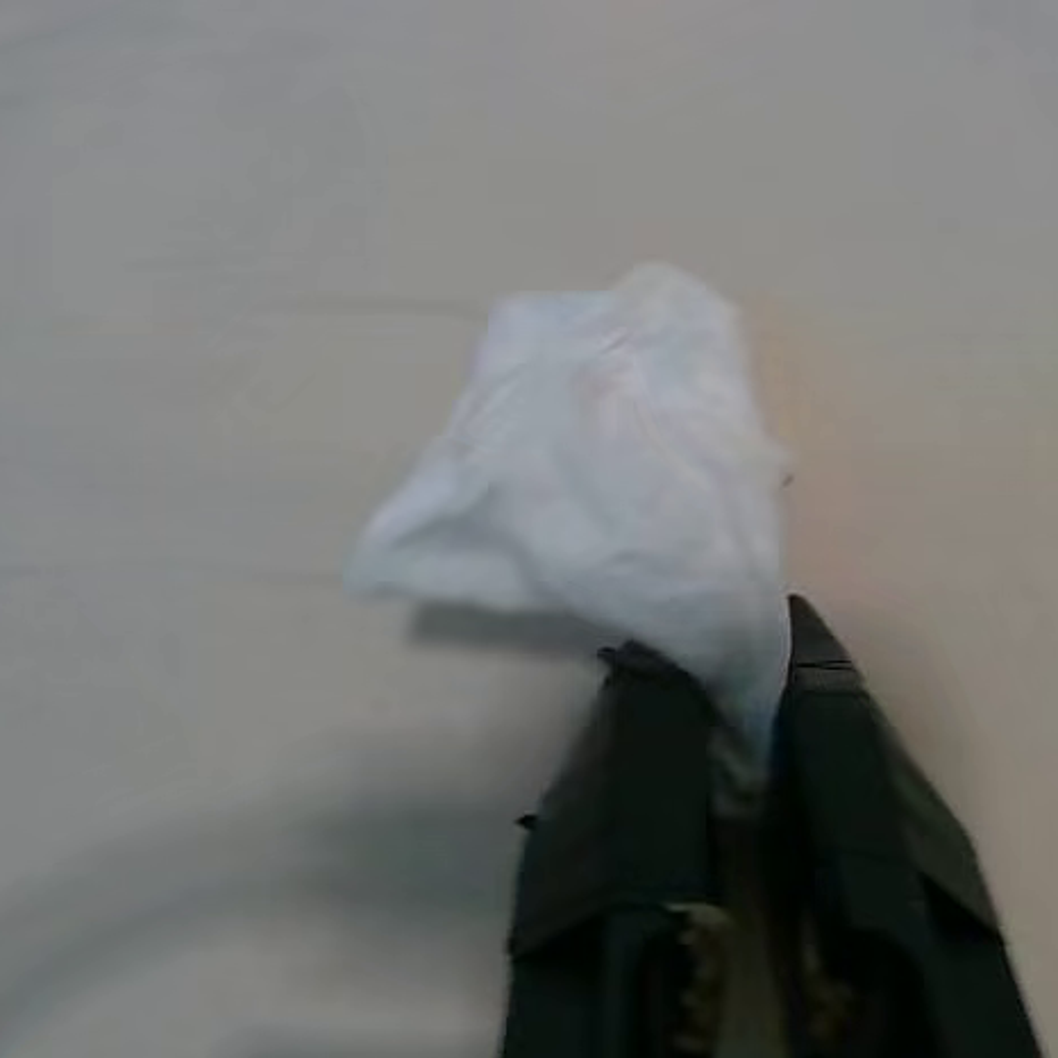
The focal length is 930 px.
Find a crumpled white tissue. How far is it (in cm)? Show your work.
Position in the image: (591, 482)
Edges: (575, 621), (720, 296)
Apparent size = √((720 - 575)² + (621 - 296)²) = 356 px
Actual size ≈ 3.6 cm
Distance = focal length · actual size / apparent size = 930 · 3.6 / 356 = 9.4 cm
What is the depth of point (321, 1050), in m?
0.086
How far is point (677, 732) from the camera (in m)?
0.071
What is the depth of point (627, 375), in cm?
9.1
